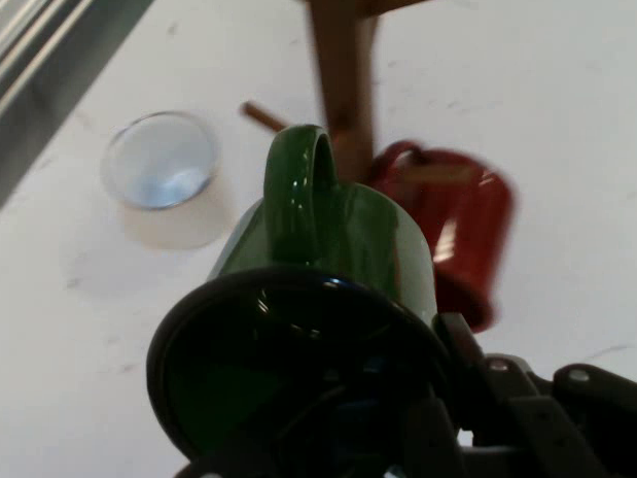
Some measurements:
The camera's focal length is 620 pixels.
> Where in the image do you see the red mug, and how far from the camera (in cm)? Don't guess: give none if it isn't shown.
<456, 227>, 37.9 cm
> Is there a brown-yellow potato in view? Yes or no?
no
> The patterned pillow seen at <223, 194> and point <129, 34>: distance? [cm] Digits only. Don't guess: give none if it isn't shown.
none
